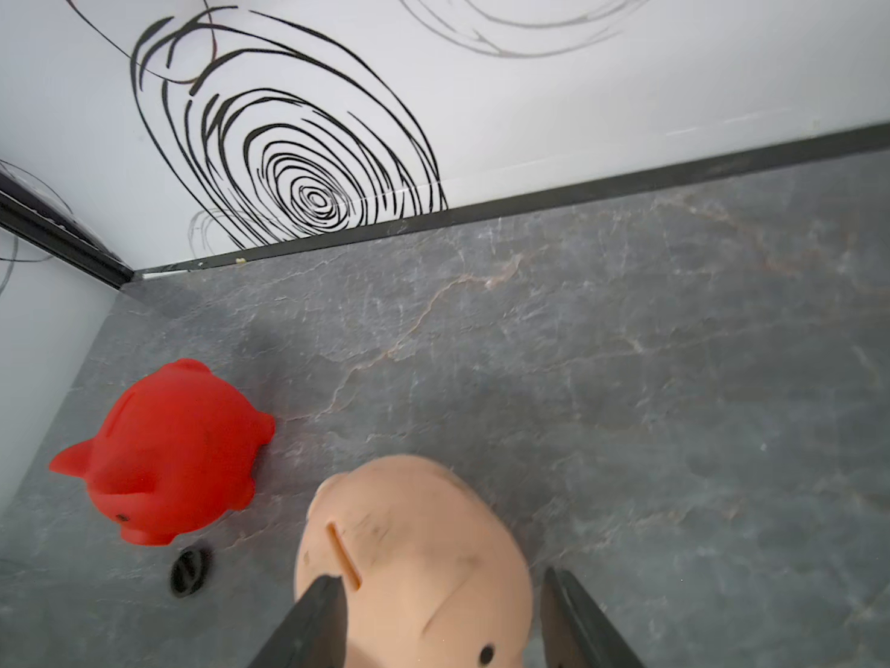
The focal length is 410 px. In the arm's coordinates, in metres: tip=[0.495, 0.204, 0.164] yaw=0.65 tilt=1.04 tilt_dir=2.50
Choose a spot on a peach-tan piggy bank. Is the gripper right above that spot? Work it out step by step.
Peach-tan piggy bank: pixel (427, 562)
Where the gripper would land: (573, 601)
Gap right in the picture ≈ -0.036 m
Gap up in the picture ≈ 0.011 m
Picture right, in the arm's axes = (cos(yaw), sin(yaw)) = (cos(0.65), sin(0.65)) = (0.796, 0.605)
Picture up, in the arm's axes = (-sin(yaw), cos(yaw)) = (-0.605, 0.796)
Move = gap right × picture right + gap up × picture up = -0.036 × (0.796, 0.605) + 0.011 × (-0.605, 0.796) = (-0.035, -0.013) m
New position = tip + move = (0.495, 0.204) + (-0.035, -0.013) = (0.460, 0.191) m
Length of the move = √((-0.035)² + (-0.013)²) = 0.037 m
Lined up (within 0.02 m)? 0.037 ≥ 0.02, so no
